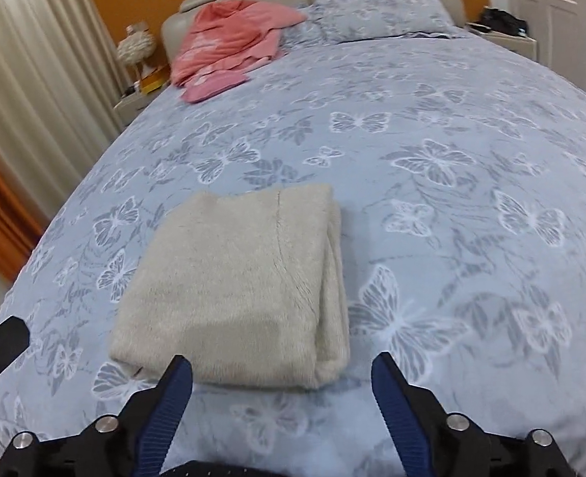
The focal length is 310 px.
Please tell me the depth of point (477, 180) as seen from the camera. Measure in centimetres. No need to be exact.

I'd estimate 44 cm.

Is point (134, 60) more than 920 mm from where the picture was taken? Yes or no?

Yes.

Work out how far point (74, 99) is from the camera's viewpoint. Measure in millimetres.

The depth is 1501 mm.

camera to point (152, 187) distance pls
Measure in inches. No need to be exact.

It's about 27 in away.

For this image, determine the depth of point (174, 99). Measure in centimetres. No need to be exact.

Somewhere near 128 cm.

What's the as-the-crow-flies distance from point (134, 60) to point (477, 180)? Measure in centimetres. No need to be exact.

About 229 cm.

